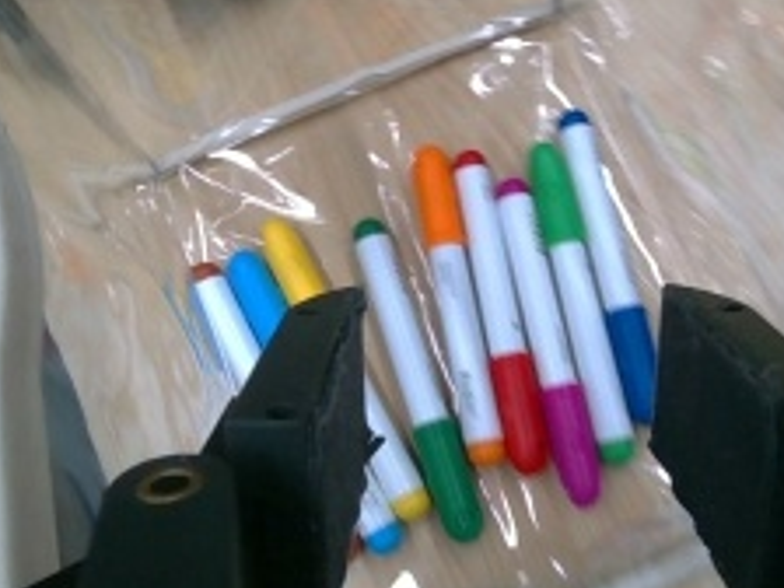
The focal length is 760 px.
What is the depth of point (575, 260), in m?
0.304
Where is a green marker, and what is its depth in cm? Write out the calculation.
Position in the image: (565, 229)
Edge pixels: (540, 144), (622, 459)
Size in pixels = √((622 - 540)² + (459 - 144)²) = 325 px
Real size ≈ 13.1 cm
Distance from the camera = focal length · real size / size in pixels = 760 · 13.1 / 325 = 30.6 cm
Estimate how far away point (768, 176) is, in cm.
32.7
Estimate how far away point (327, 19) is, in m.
0.356
